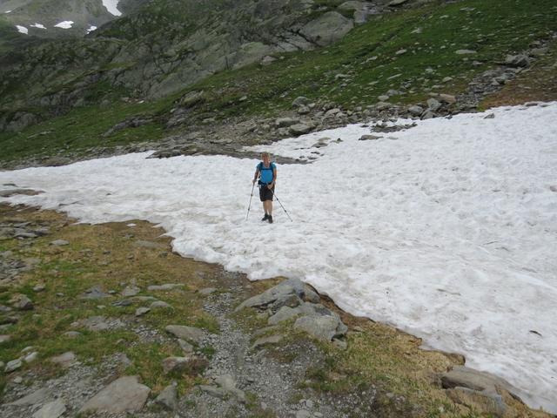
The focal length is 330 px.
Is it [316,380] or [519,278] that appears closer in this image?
[316,380]

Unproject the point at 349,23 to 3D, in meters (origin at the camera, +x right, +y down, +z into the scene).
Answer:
(13.38, -35.05, 62.31)

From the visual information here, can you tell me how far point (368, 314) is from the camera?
8.59 metres

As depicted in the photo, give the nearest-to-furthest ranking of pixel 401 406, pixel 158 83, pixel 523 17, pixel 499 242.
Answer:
pixel 401 406 < pixel 499 242 < pixel 523 17 < pixel 158 83

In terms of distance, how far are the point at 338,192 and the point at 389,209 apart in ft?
11.8

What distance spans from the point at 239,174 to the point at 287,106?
19.2m

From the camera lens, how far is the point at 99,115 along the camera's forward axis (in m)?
69.5

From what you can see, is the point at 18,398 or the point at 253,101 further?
the point at 253,101

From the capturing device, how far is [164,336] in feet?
23.8

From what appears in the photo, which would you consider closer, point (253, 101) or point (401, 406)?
point (401, 406)

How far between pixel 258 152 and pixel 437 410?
24.7 metres

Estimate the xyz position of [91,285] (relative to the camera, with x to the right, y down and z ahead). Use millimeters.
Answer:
(-5638, 2300, 9977)

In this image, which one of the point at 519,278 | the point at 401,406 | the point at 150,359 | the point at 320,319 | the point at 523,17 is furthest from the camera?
the point at 523,17

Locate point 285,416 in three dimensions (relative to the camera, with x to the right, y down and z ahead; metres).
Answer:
(0.11, 3.37, 5.36)

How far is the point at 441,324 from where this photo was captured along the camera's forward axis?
8000 millimetres

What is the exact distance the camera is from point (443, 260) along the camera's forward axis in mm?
10758

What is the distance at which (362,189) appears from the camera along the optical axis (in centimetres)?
1800

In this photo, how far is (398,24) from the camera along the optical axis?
52.8m

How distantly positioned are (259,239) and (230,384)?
726 cm

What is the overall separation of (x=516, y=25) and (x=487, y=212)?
124 feet

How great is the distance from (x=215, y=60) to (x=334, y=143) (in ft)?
180

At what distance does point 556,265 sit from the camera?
10.3 metres

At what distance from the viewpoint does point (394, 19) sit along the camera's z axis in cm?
5684
